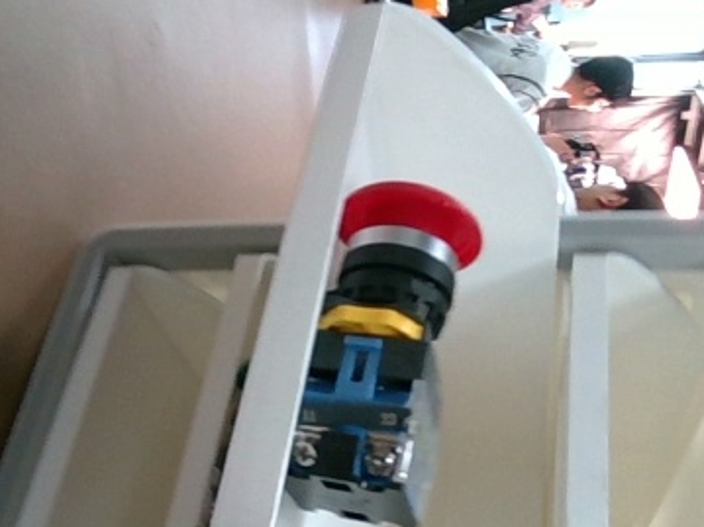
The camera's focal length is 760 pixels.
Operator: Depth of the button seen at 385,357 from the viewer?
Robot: 16.9 cm
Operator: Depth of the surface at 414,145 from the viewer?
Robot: 24.8 cm
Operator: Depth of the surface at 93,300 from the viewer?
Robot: 32.6 cm
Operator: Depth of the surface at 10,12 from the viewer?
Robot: 28.8 cm
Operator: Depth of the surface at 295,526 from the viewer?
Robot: 21.3 cm
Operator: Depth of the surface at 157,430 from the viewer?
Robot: 31.8 cm
